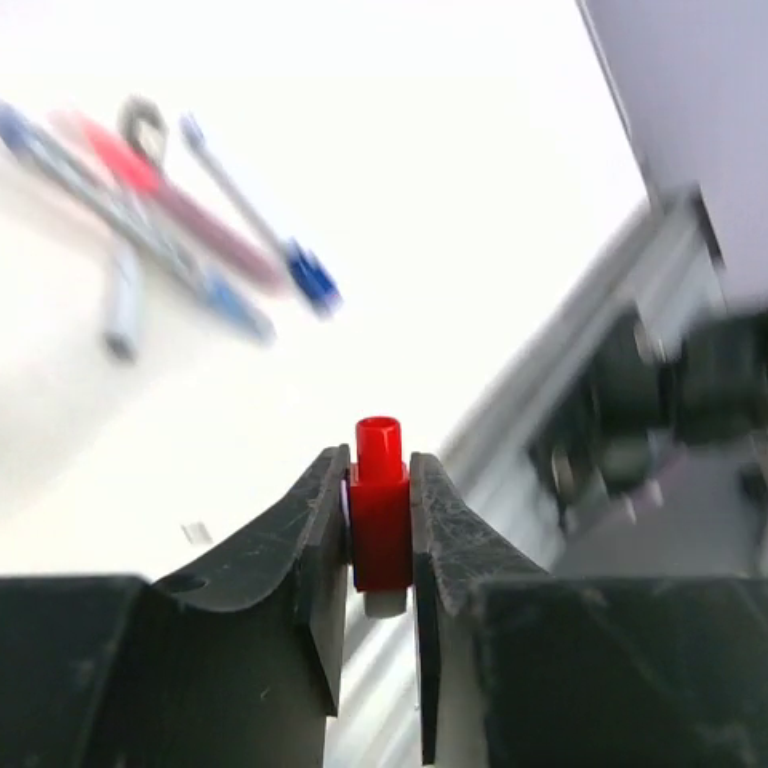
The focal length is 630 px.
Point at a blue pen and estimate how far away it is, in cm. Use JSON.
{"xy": [314, 280], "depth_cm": 31.6}
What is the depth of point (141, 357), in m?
0.259
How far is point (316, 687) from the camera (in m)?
0.085
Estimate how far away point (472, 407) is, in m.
0.402
